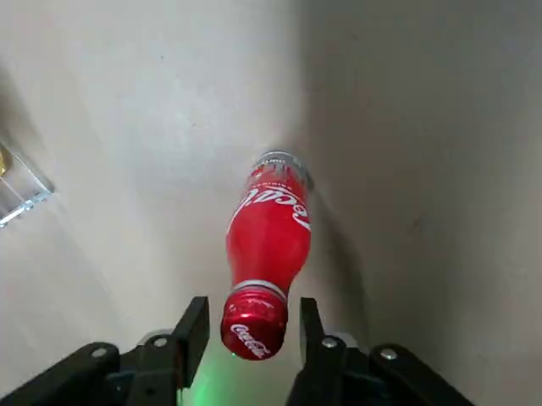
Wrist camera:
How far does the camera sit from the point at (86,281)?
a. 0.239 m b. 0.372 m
b
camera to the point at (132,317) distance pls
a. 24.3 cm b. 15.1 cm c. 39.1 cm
c
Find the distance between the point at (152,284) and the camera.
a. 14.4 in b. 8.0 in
a
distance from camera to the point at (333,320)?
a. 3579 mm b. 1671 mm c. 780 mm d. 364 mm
d
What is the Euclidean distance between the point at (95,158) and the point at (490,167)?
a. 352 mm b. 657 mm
a
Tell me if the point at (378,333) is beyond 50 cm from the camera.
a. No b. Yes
a
